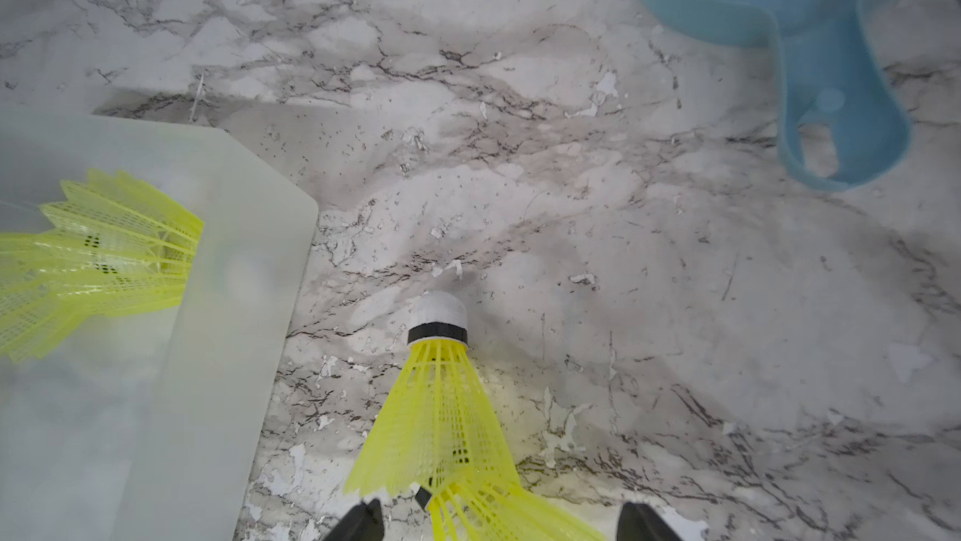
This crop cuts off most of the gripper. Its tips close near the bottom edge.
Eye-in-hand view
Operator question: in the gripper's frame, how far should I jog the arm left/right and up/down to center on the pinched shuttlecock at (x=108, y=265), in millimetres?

168mm left / 36mm up

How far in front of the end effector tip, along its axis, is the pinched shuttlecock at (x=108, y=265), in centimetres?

around 9.0cm

